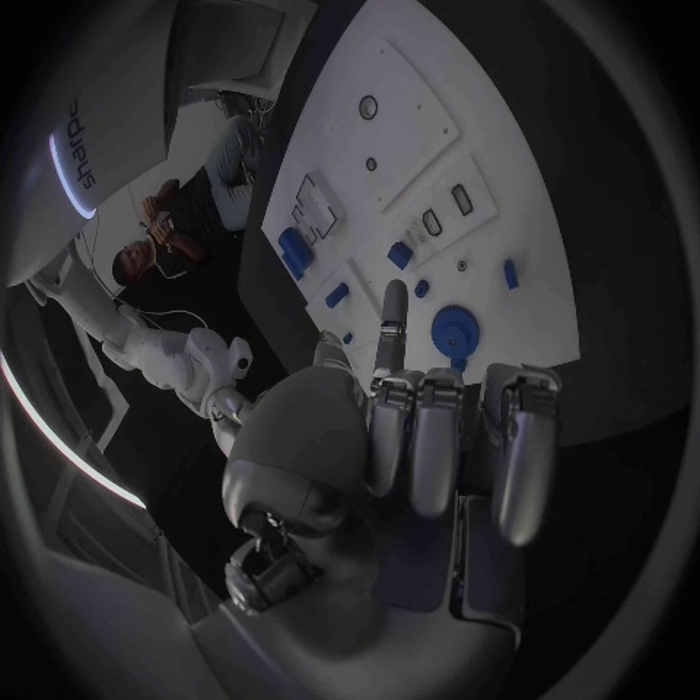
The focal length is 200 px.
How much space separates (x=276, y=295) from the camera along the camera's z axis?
1.438ft

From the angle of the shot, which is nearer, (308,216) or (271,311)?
(308,216)

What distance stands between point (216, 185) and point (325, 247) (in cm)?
103.6

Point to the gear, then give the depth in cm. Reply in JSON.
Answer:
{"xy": [457, 323], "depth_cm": 20.4}

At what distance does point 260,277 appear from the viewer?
1.465ft

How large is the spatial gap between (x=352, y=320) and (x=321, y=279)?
0.078m

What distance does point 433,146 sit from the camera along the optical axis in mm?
132

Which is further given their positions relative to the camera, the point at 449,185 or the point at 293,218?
the point at 293,218

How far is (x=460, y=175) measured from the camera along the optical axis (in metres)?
0.133

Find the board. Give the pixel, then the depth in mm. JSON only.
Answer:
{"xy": [477, 215], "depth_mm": 141}

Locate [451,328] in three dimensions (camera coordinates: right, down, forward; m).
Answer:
(0.111, -0.022, 0.206)

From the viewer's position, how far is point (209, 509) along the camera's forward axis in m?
0.790

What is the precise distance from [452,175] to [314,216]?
17.8 centimetres

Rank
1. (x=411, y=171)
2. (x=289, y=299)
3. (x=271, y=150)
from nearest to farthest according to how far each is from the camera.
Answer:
(x=411, y=171) < (x=271, y=150) < (x=289, y=299)

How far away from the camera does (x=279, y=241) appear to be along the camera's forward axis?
280mm

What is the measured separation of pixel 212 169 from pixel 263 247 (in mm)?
886

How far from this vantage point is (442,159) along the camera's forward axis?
0.456 ft

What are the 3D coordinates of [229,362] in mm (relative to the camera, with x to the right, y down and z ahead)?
(-273, 17, 390)

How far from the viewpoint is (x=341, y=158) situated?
0.191 meters
